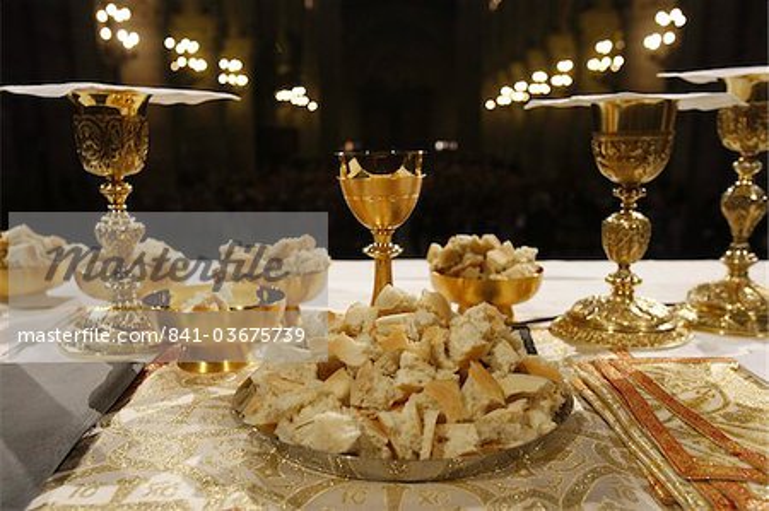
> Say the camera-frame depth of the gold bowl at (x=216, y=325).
Somewhere near 108.5cm.
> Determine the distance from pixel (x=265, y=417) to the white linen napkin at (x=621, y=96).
About 54.4cm apart.
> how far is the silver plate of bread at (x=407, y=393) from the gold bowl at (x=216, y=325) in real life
Close to 25.9cm.
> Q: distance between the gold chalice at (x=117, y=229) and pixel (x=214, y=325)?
Approximately 21.5cm.
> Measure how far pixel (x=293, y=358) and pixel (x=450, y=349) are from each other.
approx 13.9cm
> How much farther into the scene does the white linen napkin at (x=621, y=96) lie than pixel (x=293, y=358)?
Around 23.2cm, I think.
